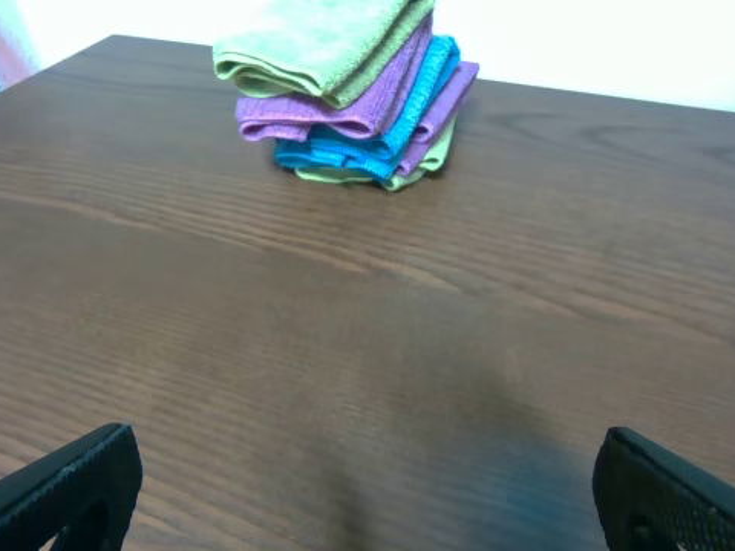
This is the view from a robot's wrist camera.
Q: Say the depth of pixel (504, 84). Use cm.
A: ~56.3 cm.
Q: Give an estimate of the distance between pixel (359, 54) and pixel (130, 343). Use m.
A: ~0.226 m.
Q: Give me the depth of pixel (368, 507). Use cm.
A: ~22.4 cm.
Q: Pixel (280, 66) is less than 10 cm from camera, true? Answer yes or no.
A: No.
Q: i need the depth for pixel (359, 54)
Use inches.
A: ~12.5 in.
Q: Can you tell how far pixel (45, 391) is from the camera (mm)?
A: ~261 mm.
